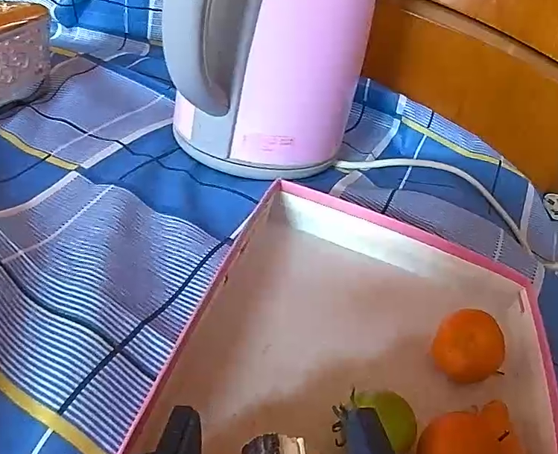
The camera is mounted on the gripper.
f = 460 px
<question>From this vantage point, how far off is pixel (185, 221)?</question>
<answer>roughly 28.8 centimetres</answer>
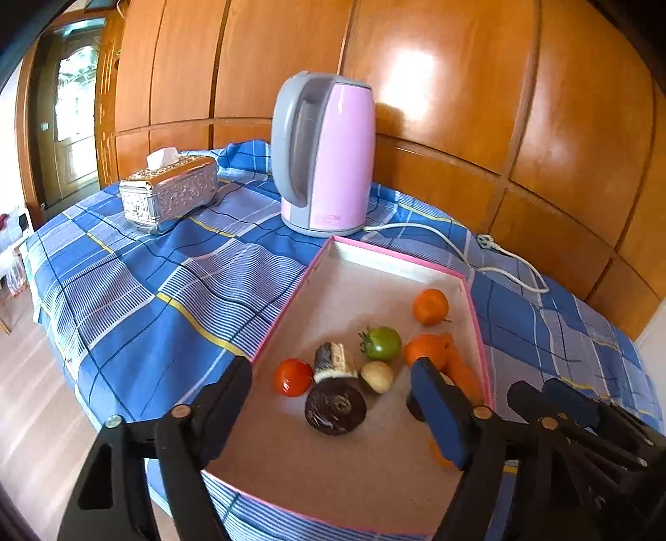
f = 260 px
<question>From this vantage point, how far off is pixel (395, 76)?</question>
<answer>roughly 37.1 centimetres</answer>
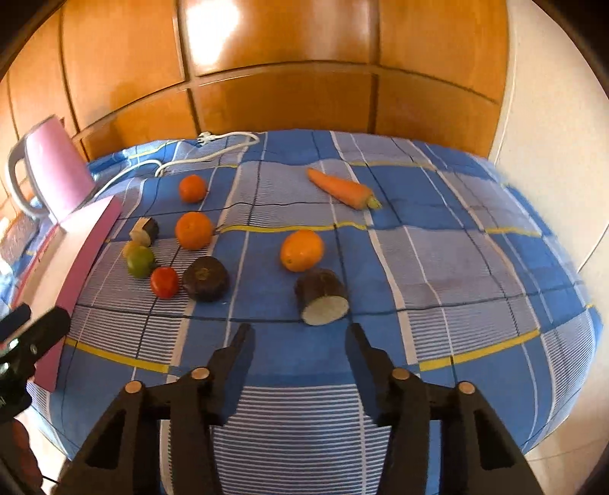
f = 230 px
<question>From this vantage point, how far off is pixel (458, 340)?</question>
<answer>roughly 14.8 centimetres</answer>
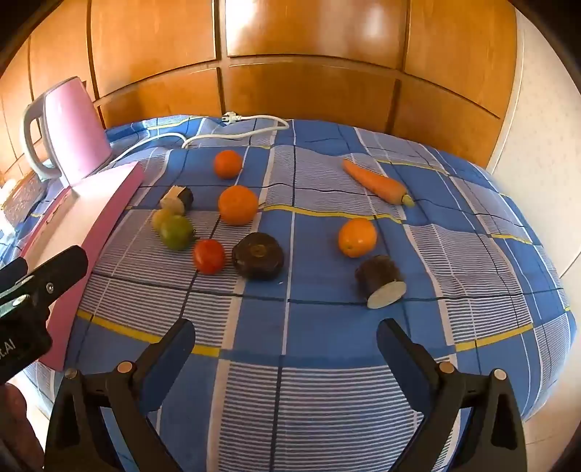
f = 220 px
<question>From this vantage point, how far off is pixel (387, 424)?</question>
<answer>roughly 10.3 centimetres</answer>
